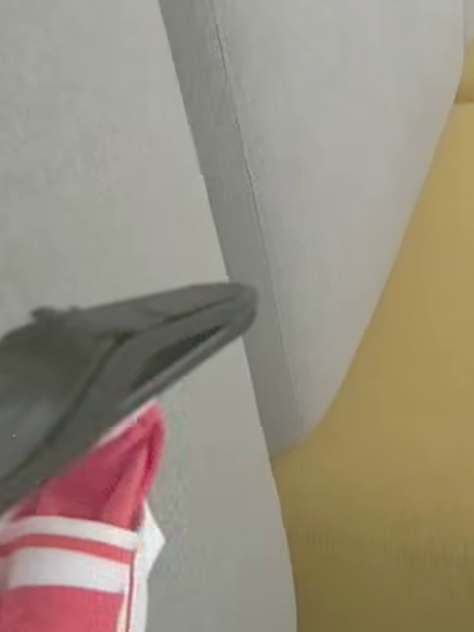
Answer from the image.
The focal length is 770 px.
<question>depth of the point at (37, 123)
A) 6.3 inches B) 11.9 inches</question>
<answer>B</answer>
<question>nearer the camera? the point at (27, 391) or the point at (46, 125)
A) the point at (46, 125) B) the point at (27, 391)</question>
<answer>B</answer>
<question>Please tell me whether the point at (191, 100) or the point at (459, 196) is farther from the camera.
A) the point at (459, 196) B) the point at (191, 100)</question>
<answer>A</answer>
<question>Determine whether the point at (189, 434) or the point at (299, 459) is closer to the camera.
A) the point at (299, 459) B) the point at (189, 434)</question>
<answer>B</answer>
